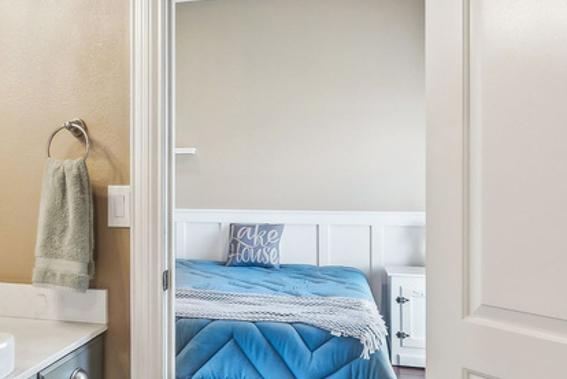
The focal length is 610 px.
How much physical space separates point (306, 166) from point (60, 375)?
3882 millimetres

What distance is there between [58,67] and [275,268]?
3.15 metres

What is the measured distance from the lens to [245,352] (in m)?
2.94

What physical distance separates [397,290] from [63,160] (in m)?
3.14

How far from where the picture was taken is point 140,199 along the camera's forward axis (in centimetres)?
168

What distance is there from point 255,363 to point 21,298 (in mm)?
1447

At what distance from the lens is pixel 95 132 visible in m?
1.72

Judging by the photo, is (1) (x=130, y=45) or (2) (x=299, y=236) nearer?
(1) (x=130, y=45)

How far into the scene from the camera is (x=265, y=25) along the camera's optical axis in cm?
523

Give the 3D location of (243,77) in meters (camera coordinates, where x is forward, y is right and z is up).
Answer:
(5.26, -0.38, 0.94)

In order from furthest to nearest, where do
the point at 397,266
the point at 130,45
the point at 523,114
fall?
1. the point at 397,266
2. the point at 130,45
3. the point at 523,114

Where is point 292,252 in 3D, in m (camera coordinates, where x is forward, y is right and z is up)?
(5.07, 0.03, -0.52)

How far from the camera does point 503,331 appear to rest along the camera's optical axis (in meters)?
1.44

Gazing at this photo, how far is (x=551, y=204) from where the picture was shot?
1358mm

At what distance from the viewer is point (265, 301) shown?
132 inches

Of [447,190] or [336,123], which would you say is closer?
[447,190]

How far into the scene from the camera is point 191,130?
5.27 m

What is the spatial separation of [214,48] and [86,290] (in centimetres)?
388

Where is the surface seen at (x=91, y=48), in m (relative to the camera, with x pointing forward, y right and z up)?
(1.72, -0.57, 0.42)

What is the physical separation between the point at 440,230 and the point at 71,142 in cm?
102

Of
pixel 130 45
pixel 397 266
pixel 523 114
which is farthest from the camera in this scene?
pixel 397 266

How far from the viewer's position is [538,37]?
54.4 inches

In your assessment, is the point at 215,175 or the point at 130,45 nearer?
the point at 130,45
